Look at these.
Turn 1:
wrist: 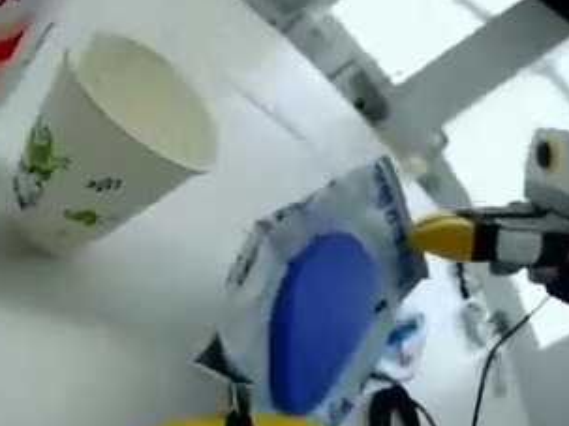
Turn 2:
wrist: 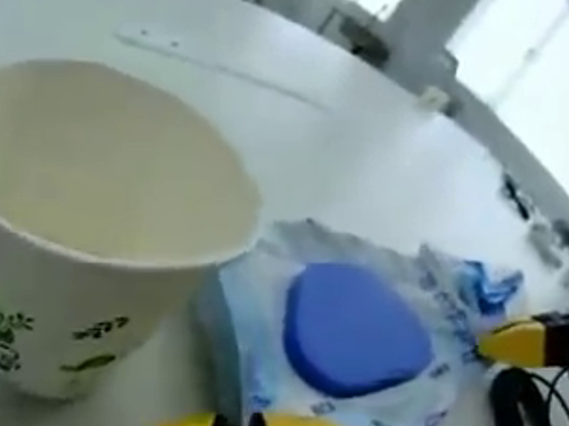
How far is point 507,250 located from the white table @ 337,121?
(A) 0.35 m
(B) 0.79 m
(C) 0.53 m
(A)
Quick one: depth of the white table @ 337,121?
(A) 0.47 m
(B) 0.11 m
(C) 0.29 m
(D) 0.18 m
(A)
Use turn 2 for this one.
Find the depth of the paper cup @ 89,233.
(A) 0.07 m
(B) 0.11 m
(B)
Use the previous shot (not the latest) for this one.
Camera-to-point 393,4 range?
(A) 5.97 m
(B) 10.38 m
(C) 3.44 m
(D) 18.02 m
(C)
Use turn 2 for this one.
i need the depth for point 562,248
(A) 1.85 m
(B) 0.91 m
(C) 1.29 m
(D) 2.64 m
(C)
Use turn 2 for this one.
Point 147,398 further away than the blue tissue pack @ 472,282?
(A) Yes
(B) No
(B)
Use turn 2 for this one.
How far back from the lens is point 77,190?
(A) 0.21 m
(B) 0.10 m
(B)
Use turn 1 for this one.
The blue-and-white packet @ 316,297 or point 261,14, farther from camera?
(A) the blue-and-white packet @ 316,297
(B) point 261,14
(B)
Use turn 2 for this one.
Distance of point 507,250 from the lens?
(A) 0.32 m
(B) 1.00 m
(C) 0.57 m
(C)
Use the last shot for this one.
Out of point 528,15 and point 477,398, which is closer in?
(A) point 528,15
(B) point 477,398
(B)
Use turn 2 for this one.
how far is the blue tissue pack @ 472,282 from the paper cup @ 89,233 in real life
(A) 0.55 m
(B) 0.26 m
(B)
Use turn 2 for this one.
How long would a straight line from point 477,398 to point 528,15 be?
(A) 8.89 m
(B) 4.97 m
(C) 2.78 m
(C)
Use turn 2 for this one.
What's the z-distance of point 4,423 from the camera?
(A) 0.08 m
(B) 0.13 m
(A)
